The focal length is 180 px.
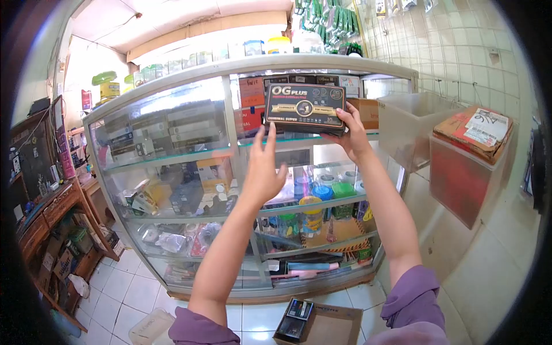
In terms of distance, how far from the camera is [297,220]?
72.6 cm

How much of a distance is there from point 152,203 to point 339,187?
81.6 centimetres

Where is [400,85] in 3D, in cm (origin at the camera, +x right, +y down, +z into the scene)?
(50.4, -35.1, 53.3)

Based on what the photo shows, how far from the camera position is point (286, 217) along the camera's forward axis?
28.67 inches

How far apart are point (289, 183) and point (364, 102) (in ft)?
1.575

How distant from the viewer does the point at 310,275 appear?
2.400 feet

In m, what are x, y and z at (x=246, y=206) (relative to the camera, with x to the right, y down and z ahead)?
(-0.051, 0.058, 0.279)

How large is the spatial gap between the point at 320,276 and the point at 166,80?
973 mm

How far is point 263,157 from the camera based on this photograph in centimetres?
31.7

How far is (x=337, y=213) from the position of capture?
2.496 ft

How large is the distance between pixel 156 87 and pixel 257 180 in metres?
0.383

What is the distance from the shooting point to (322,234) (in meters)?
0.908

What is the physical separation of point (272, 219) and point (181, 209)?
0.408 meters

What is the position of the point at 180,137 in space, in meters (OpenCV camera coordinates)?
(-0.325, -0.110, 0.516)

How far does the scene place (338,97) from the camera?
0.326 metres

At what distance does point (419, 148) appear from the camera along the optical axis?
0.286m

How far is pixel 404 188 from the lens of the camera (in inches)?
21.57
